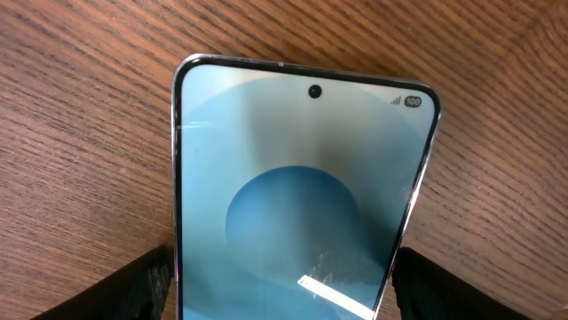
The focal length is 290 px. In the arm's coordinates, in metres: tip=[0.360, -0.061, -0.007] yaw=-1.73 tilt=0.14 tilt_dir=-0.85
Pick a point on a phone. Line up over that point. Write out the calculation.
Phone: at (303, 139)
Where the gripper would land: (281, 262)
Error right in the image ≈ 0.005 m
Error up in the image ≈ 0.043 m
Image right, in the arm's axes = (cos(yaw), sin(yaw)) = (cos(-1.73), sin(-1.73)) = (-0.159, -0.987)
Image up, in the arm's axes = (-sin(yaw), cos(yaw)) = (0.987, -0.159)
Move = error right · image right + error up · image up = 0.005 · (-0.159, -0.987) + 0.043 · (0.987, -0.159) = (0.042, -0.012) m
New position = tip + move = (0.360, -0.061) + (0.042, -0.012) = (0.402, -0.073) m
Distance to move = √(0.042² + (-0.012)²) = 0.044 m
Lined up before the move (within 0.02 m)? 0.044 ≥ 0.02, so no
